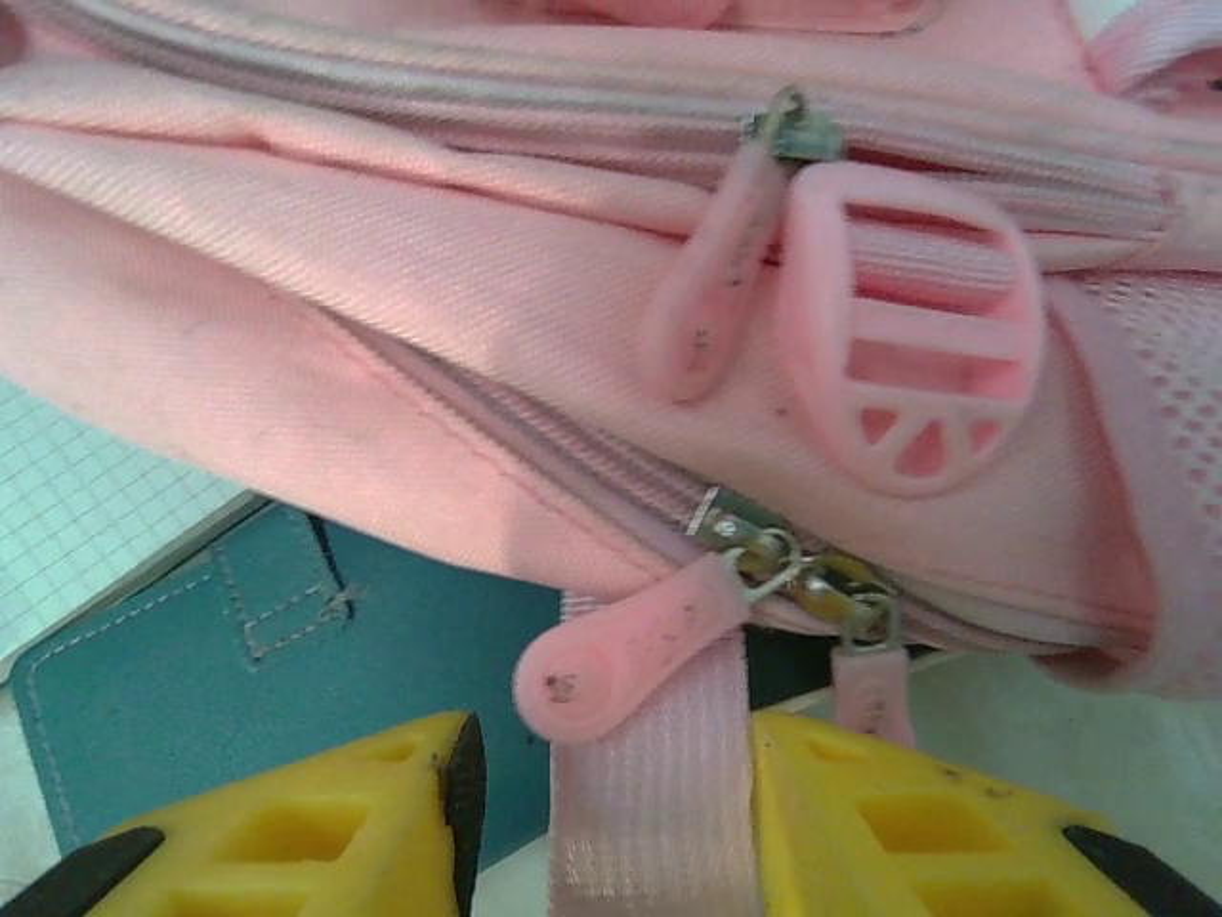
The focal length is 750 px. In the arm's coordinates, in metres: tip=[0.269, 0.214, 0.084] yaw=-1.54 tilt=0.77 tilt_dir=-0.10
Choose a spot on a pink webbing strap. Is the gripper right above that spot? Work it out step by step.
Pink webbing strap: at (652, 765)
Spot straight below the gripper: (616, 750)
Error right in the picture ≈ 0.003 m
Error up in the picture ≈ -0.001 m
Picture right, in the arm's axes = (cos(yaw), sin(yaw)) = (cos(-1.54), sin(-1.54)) = (0.031, -1.000)
Picture up, in the arm's axes = (-sin(yaw), cos(yaw)) = (1.000, 0.031)
Move = error right × picture right + error up × picture up = 0.003 × (0.031, -1.000) + (-0.001) × (1.000, 0.031) = (-0.001, -0.003) m
New position = tip + move = (0.269, 0.214) + (-0.001, -0.003) = (0.268, 0.211) m
Length of the move = √((-0.001)² + (-0.003)²) = 0.003 m
Lined up (within 0.02 m)? 0.003 < 0.02, so yes
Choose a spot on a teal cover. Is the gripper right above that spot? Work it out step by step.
Teal cover: at (287, 633)
Spot straight below the gripper: (616, 750)
Error right in the picture ≈ -0.058 m
Error up in the picture ≈ 0.020 m
Picture right, in the arm's axes = (cos(yaw), sin(yaw)) = (cos(-1.54), sin(-1.54)) = (0.031, -1.000)
Picture up, in the arm's axes = (-sin(yaw), cos(yaw)) = (1.000, 0.031)
Move = error right × picture right + error up × picture up = -0.058 × (0.031, -1.000) + 0.020 × (1.000, 0.031) = (0.018, 0.059) m
New position = tip + move = (0.269, 0.214) + (0.018, 0.059) = (0.287, 0.273) m
Length of the move = √(0.018² + 0.059²) = 0.062 m
Lined up (within 0.02 m)? 0.062 ≥ 0.02, so no
